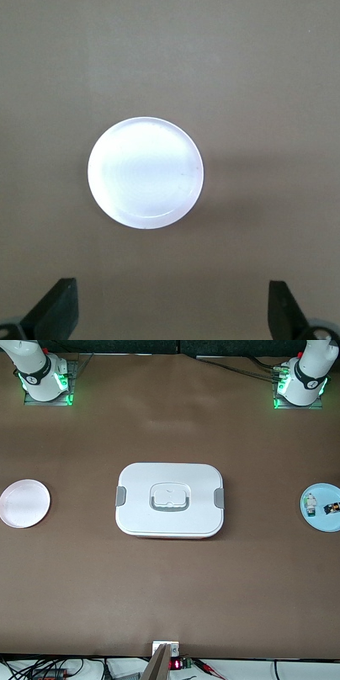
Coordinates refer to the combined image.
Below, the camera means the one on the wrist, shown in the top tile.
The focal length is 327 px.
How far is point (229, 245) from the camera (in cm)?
57.7
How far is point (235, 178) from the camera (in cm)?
55.4
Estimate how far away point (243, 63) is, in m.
0.52
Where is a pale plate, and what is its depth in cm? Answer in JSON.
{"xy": [146, 173], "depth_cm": 54.1}
